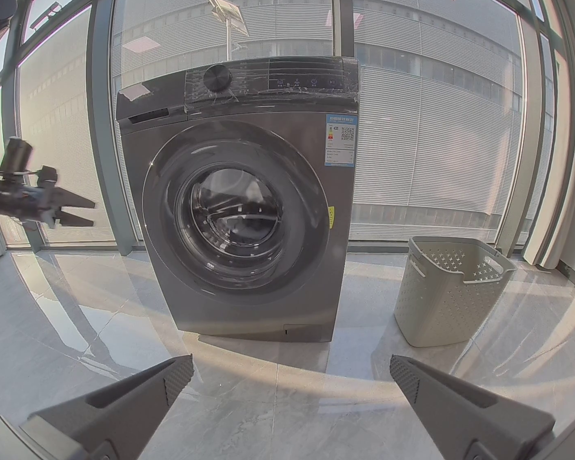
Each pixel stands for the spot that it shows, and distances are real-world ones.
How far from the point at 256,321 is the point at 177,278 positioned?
0.289 metres

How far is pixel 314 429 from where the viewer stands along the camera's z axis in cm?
41.5

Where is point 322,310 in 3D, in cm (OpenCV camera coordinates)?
(10.7, 24.5, 61.6)

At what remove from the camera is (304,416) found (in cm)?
45.0

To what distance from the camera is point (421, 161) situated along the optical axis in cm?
111.3

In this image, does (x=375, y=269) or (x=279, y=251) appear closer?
(x=279, y=251)

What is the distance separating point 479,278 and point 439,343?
324 mm

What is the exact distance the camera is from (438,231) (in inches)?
51.73

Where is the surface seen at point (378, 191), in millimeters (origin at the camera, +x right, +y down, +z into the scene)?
(541, -238, 1208)

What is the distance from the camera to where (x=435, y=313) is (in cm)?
56.0

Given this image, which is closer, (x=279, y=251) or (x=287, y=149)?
(x=287, y=149)

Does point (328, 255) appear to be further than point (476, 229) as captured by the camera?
No

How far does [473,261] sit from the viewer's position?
0.707 m

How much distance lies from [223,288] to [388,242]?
1.157 m

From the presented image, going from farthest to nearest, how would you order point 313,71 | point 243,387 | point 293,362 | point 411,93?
point 411,93 > point 293,362 > point 243,387 > point 313,71

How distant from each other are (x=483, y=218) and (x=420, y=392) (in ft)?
6.004

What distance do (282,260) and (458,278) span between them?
51.4 cm

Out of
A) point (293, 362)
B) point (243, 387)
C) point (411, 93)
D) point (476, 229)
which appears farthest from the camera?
point (476, 229)

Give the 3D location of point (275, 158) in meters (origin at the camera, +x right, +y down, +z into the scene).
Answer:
(-0.026, -0.159, 0.464)

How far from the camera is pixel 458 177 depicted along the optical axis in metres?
1.130

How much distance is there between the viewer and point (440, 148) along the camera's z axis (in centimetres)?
106.7

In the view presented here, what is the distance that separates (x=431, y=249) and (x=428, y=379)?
0.842 m

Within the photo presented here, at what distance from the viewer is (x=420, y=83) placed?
0.922 meters
